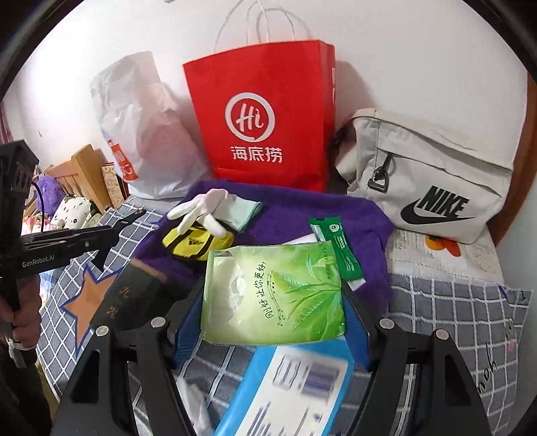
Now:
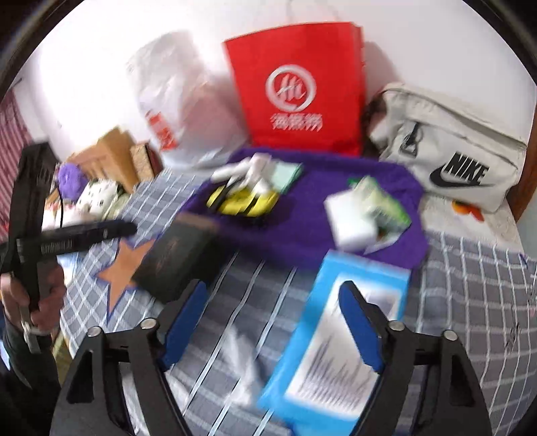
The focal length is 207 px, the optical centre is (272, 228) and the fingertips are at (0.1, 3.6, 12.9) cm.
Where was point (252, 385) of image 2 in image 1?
[204, 432]
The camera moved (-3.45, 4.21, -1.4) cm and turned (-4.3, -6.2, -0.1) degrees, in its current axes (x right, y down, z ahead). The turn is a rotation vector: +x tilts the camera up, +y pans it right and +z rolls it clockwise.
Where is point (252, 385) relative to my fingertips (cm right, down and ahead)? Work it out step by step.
In image 1: (204, 432)
Lens distortion: too large to triangulate
Depth ~ 15.5 cm
Right of the camera ~ -1.9 cm
Down from the camera ~ 15.1 cm
From the fingertips = (right, down, depth) - fingertips = (-1.9, 15.1, 15.5) - (0.1, 3.6, 12.9) = (-2.0, 11.5, 2.6) cm
Would the fingertips close on that exact spot? no
